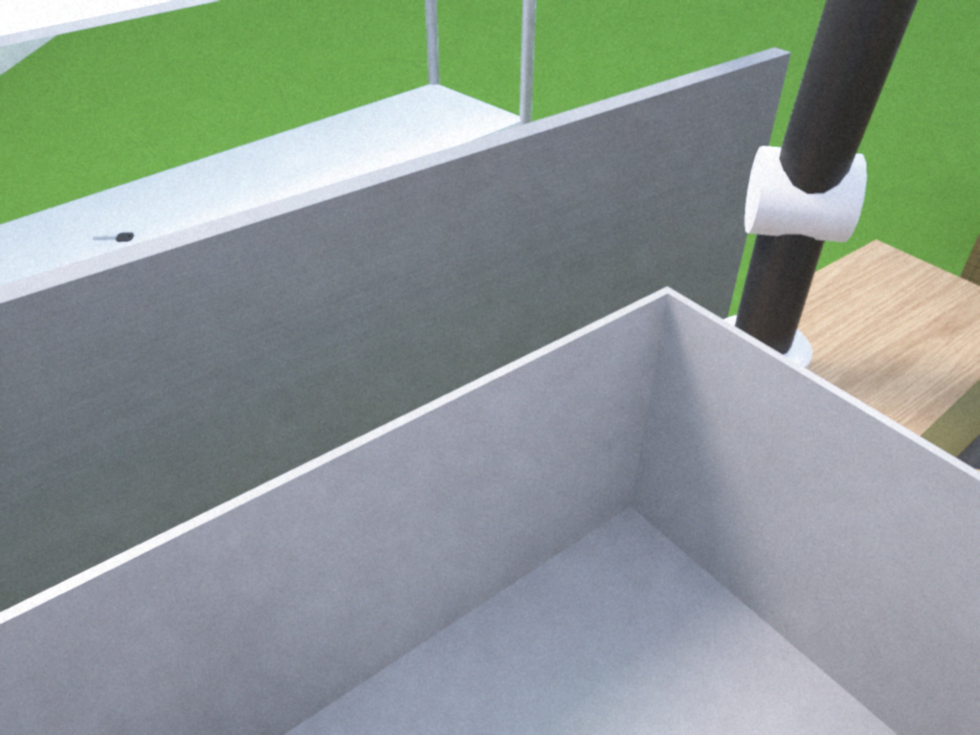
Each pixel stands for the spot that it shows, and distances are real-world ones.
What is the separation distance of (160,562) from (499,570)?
210 mm

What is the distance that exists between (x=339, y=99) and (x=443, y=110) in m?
1.781

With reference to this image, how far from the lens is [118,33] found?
359.8 cm

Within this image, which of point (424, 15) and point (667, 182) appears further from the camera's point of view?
point (424, 15)

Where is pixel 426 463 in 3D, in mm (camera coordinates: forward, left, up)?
(356, 29, -43)

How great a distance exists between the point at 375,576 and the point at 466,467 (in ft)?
0.222

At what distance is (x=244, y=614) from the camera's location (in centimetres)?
33.2

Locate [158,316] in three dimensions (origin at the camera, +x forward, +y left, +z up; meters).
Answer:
(0.518, 0.218, 0.034)

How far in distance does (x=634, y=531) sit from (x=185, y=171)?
96.1cm

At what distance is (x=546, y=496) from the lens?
440mm

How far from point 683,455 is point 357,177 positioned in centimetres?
30.9

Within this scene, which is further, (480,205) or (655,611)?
(480,205)

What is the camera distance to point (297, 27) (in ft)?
12.050

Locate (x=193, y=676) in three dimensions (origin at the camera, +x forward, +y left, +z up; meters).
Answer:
(0.332, 0.125, -0.130)

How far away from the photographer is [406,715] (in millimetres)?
406

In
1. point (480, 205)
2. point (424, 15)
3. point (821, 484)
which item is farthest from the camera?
point (424, 15)

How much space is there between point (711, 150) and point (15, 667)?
0.731 meters

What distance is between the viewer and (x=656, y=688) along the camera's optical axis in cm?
41.8

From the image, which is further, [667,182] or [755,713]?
[667,182]

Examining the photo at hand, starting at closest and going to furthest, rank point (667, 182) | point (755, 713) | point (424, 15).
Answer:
point (755, 713) → point (667, 182) → point (424, 15)

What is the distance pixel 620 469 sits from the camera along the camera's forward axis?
47.9 cm

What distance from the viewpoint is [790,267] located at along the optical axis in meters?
0.537

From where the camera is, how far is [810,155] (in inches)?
18.86
